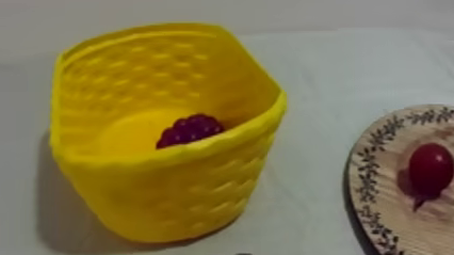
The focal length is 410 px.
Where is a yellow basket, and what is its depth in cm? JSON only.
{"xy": [149, 75], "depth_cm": 47.7}
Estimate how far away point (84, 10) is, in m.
0.614
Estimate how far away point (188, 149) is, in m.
0.277
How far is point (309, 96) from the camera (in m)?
0.525
